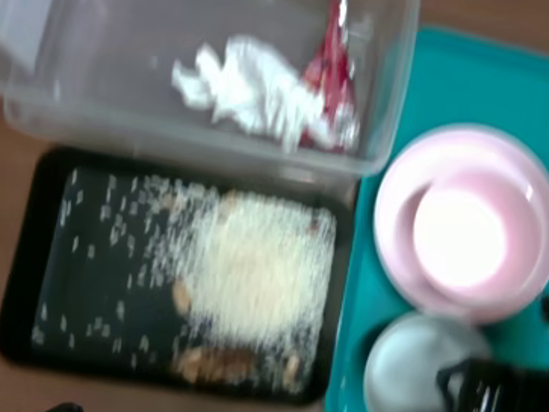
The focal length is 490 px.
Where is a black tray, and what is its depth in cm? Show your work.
Pixel: (31, 337)
Edges: (16, 251), (340, 305)
Size in the image = sqrt((340 - 16)^2 + (305 - 251)^2) = 328 px
Physical size ≈ 27.8 cm
Distance from the camera = focal length * physical size / size in the image = 490 * 27.8 / 328 = 41.5 cm
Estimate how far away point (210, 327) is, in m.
0.440
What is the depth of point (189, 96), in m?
0.443
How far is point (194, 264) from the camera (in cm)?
44.4
